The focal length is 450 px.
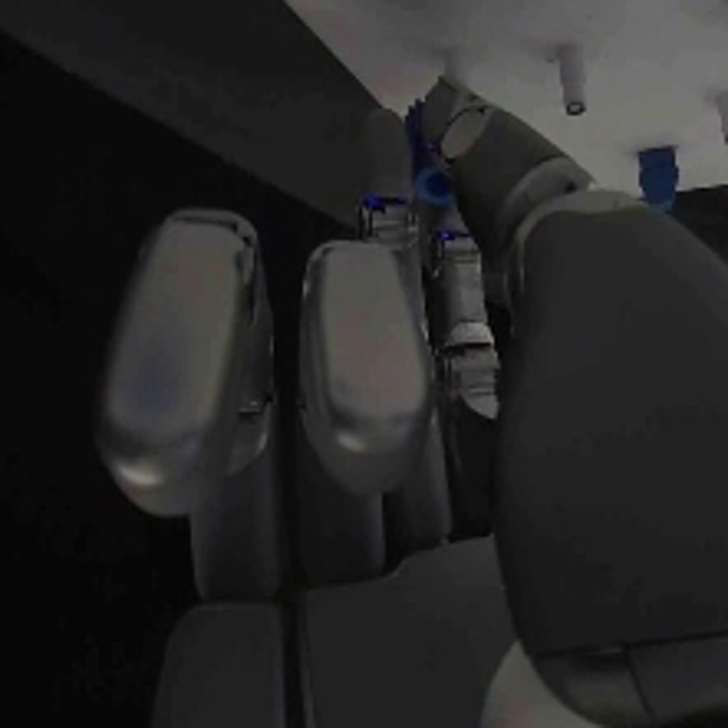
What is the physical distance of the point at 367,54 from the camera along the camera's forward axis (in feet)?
0.441

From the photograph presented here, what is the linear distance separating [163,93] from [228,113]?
29 millimetres

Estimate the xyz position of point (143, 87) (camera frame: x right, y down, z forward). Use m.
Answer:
(-0.096, -0.082, 0.161)

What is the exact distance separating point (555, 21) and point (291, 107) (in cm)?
10.9

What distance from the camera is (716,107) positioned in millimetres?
125

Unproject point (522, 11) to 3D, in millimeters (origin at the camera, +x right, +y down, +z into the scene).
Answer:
(42, -83, 106)

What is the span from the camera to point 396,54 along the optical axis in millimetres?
133

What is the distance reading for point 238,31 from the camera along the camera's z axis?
12.9 centimetres

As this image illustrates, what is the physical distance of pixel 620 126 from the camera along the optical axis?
15.8cm

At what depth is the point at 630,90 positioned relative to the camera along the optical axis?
0.132 metres

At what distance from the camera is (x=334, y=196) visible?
0.264 meters

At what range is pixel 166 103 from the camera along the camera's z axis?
0.172 m

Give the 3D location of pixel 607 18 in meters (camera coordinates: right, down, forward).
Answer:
(0.069, -0.084, 0.101)

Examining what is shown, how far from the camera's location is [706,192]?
216 mm
